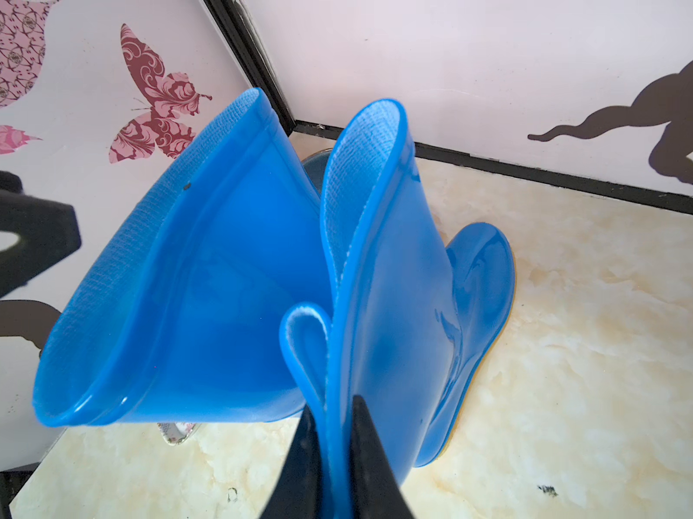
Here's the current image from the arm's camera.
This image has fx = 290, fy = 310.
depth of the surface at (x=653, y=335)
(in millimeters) 275 mm
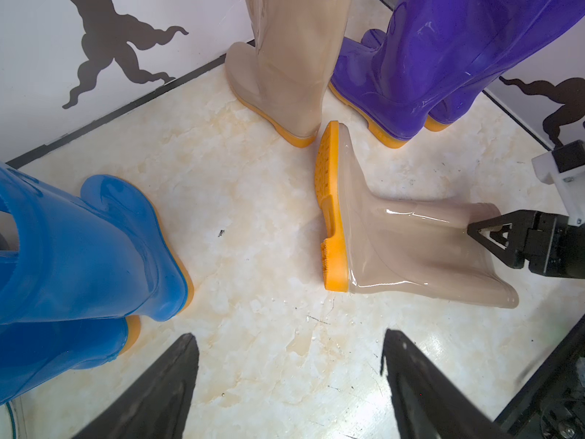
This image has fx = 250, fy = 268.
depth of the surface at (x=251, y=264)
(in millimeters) 380 mm
